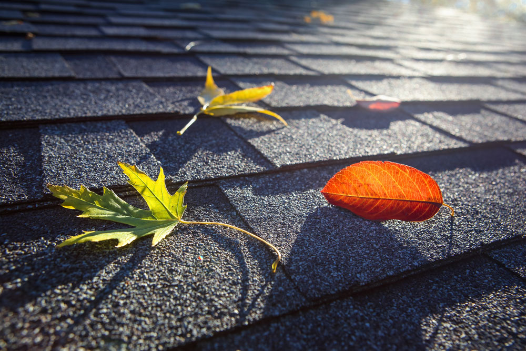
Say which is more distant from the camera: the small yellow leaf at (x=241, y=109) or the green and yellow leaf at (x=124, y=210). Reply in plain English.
I think the small yellow leaf.
